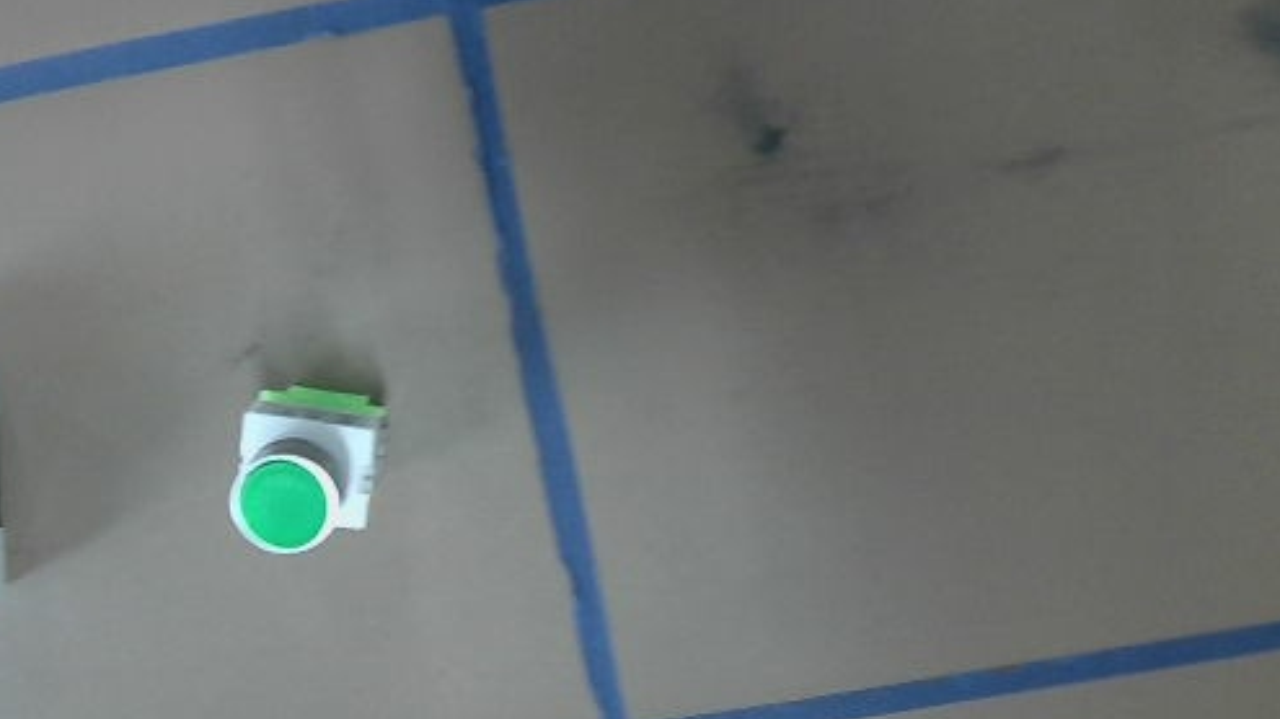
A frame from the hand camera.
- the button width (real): 1.1 inches
